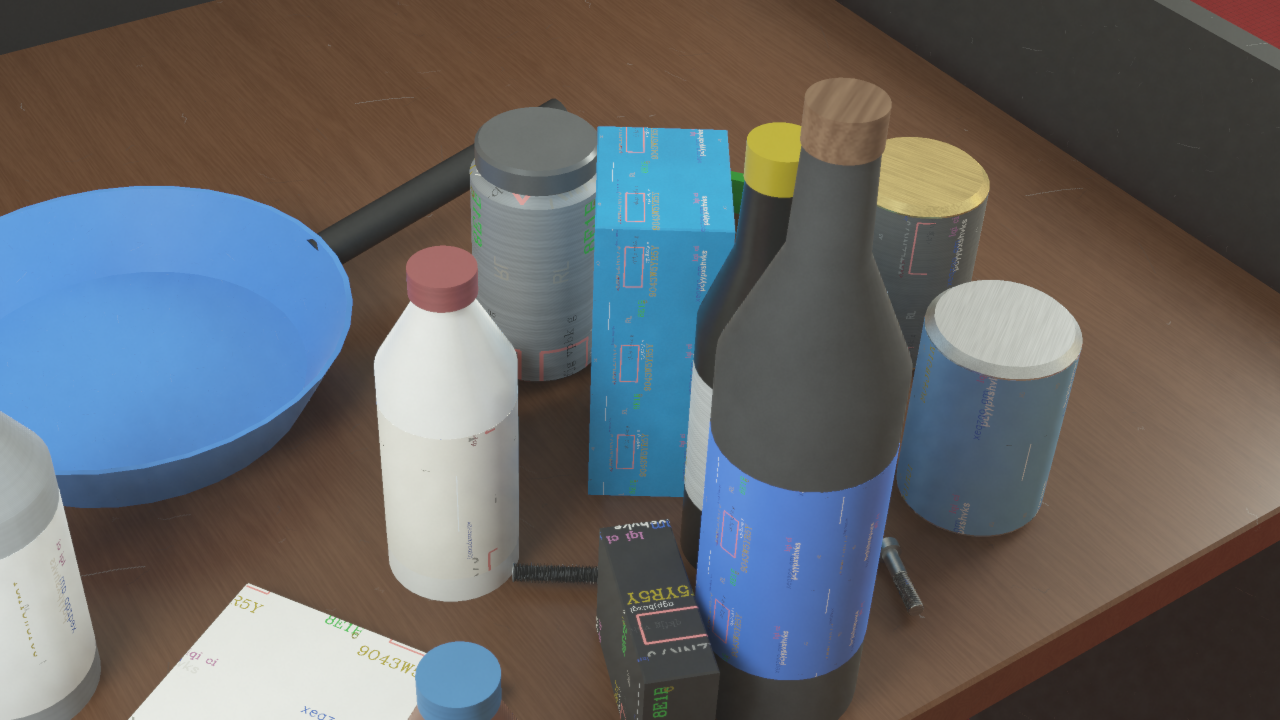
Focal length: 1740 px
Can you measure the bottle near <448, 434> to the jar near <537, 235>? A rough figure will do.
In the real scene, the bottle near <448, 434> and the jar near <537, 235> are separated by 158 millimeters, point to point.
The bottle near <448, 434> — depth? A rough figure will do.
The camera is separated from the bottle near <448, 434> by 748 millimeters.
Which has the larger distance to the camera, the box near <651, 297> or the surface at <361, 53>?
For the box near <651, 297> versus the surface at <361, 53>, the deeper object is the surface at <361, 53>.
How much more depth does the surface at <937, 65> have than the can near <987, 406>? A rough figure will do.
Along the depth axis, the surface at <937, 65> lies beyond the can near <987, 406> by 481 millimeters.
For this image, determine the depth of the jar near <537, 235>. A rough figure will do.
The image puts the jar near <537, 235> at a depth of 870 millimeters.
distance from the surface at <338, 163> to the box near <651, 297>? A rough figure will do.
The straight-line distance between the surface at <338, 163> and the box near <651, 297> is 373 millimeters.
How far are the can near <987, 406> and the surface at <855, 66> from each other? A rough figure will do.
A string stretched from the can near <987, 406> to the surface at <855, 66> would measure 470 millimeters.
